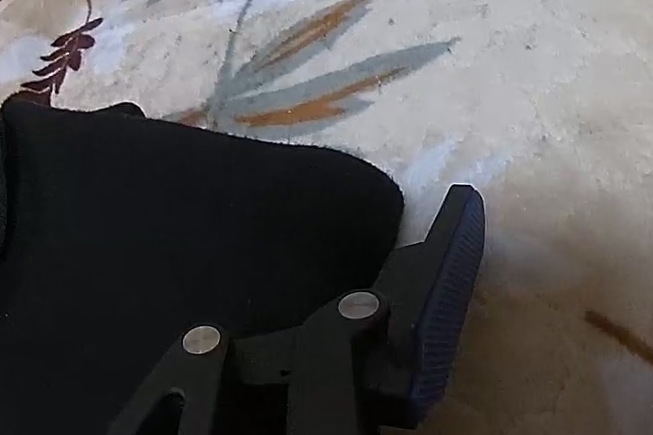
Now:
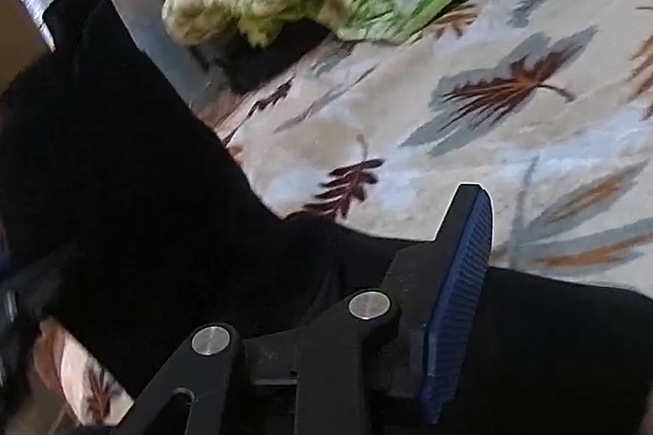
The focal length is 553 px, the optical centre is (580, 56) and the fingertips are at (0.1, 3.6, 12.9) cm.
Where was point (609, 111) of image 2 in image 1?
out of view
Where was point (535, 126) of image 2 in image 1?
out of view
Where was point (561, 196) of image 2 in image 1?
[278, 34]
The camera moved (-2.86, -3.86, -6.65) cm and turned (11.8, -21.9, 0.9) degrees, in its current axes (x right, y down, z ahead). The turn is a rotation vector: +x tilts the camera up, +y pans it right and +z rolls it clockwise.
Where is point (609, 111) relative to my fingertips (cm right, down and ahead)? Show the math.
Match in image 1: out of view, so can't triangulate
Depth by eye ~ 33.7 cm
Right of the camera = (x - centre x) * depth / focal length = (609 - 580) * 33.7 / 553 = 1.8 cm
Down from the camera = (y - centre y) * depth / focal length = (111 - 56) * 33.7 / 553 = 3.4 cm
From the fingertips = (right, down, depth) - fingertips = (1.8, 3.4, 33.7) - (0.1, 3.6, 12.9) = (1.7, -0.2, 20.8) cm
Would closing now pinch that exact spot? no
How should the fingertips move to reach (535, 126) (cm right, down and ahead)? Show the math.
Match in image 1: out of view, so can't triangulate
Depth by eye ~ 35.6 cm
Right of the camera = (x - centre x) * depth / focal length = (535 - 580) * 35.6 / 553 = -2.9 cm
Down from the camera = (y - centre y) * depth / focal length = (126 - 56) * 35.6 / 553 = 4.5 cm
From the fingertips = (right, down, depth) - fingertips = (-2.9, 4.5, 35.6) - (0.1, 3.6, 12.9) = (-3.0, 0.9, 22.7) cm
Would closing now pinch that exact spot? no
